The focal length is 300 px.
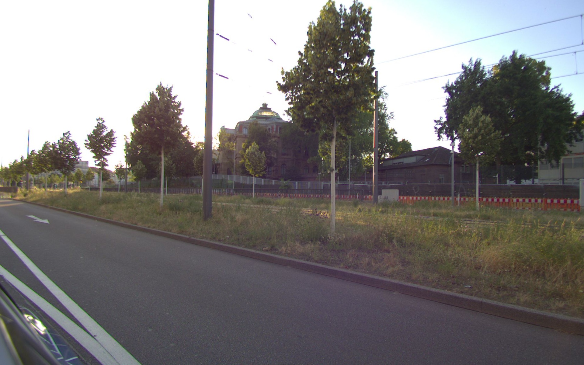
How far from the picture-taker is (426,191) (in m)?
34.3

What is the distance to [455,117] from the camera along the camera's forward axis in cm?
3796

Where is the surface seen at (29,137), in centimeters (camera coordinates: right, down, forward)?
(-3933, -650, 4632)

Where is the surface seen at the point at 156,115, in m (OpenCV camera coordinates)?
(-5.91, -2.89, 13.69)

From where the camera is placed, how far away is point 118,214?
14842 millimetres

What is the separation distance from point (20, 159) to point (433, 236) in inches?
2430

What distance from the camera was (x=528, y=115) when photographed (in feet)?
104

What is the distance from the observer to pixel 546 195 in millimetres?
27266

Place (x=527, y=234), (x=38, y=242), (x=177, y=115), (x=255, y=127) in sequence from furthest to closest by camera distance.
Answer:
(x=255, y=127) > (x=177, y=115) > (x=38, y=242) > (x=527, y=234)

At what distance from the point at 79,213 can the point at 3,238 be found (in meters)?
7.01

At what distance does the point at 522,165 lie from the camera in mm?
46566

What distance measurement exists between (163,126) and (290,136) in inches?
2381

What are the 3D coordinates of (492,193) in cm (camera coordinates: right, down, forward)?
(2027, 116, 2999)

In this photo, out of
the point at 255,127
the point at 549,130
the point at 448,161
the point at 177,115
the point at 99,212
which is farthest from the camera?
the point at 255,127

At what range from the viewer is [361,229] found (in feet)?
28.4

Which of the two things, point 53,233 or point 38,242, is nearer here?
point 38,242

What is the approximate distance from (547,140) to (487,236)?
3791cm

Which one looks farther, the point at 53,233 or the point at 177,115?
the point at 177,115

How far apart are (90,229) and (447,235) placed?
450 inches

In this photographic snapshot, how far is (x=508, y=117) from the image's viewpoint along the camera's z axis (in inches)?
1413

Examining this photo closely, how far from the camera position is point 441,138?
42.7 metres

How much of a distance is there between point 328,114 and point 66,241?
25.6 ft

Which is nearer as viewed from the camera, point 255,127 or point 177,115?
point 177,115
